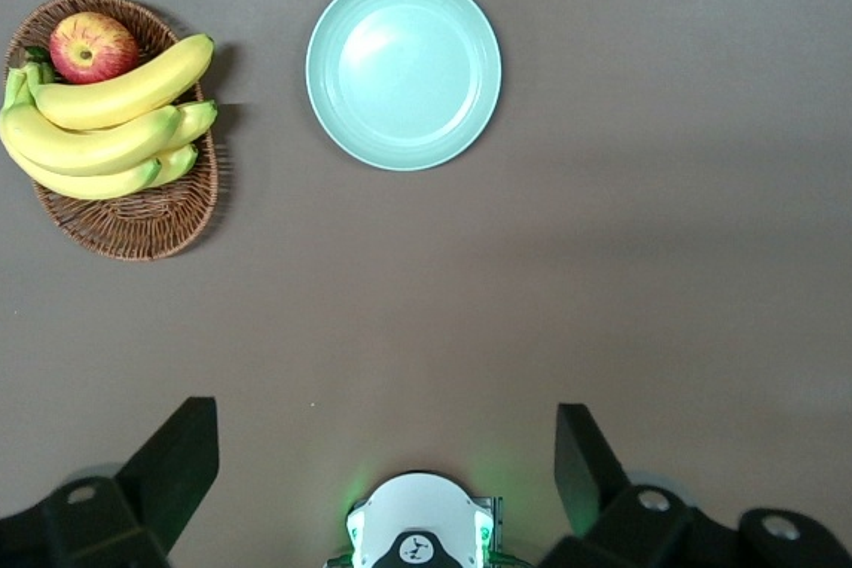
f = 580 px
Could you work out the distance between the pale mint-green plate at (406, 70) and the brown wicker basket at (124, 234)?
Answer: It's about 36.5 cm.
I need the width of the pale mint-green plate.
Answer: roughly 19.9 cm
